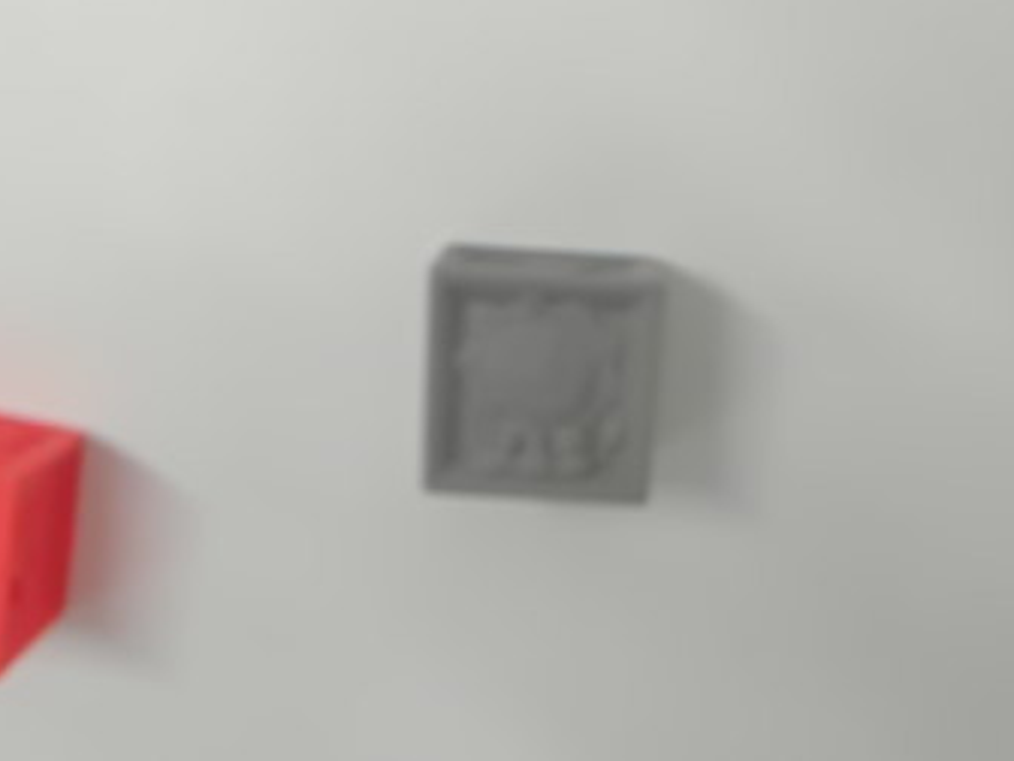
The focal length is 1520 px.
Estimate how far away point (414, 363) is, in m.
0.406
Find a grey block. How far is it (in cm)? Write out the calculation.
Pixel: (544, 336)
Opposite edges: (429, 366), (655, 381)
Size in the image = √((655 - 429)² + (381 - 366)²) = 226 px
Physical size ≈ 5.3 cm
Distance = focal length × physical size / size in the image = 1520 × 5.3 / 226 = 35.6 cm
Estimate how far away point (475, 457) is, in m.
0.360
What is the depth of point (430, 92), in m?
0.387
